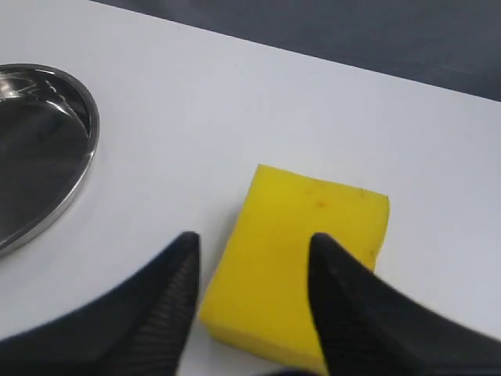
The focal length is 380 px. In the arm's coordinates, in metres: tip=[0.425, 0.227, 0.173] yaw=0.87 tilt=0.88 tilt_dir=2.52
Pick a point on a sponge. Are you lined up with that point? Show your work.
Sponge: at (254, 309)
Going straight down, the gripper lands at: (267, 336)
Error right in the picture ≈ -0.007 m
Error up in the picture ≈ 0.015 m
Picture right, in the arm's axes = (cos(yaw), sin(yaw)) = (cos(0.87), sin(0.87)) = (0.645, 0.764)
Picture up, in the arm's axes = (-sin(yaw), cos(yaw)) = (-0.764, 0.645)
Move = error right × picture right + error up × picture up = -0.007 × (0.645, 0.764) + 0.015 × (-0.764, 0.645) = (-0.016, 0.004) m
New position = tip + move = (0.425, 0.227) + (-0.016, 0.004) = (0.409, 0.231) m
Length of the move = √((-0.016)² + 0.004²) = 0.016 m
Lined up (within 0.02 m)? 0.016 < 0.02, so yes
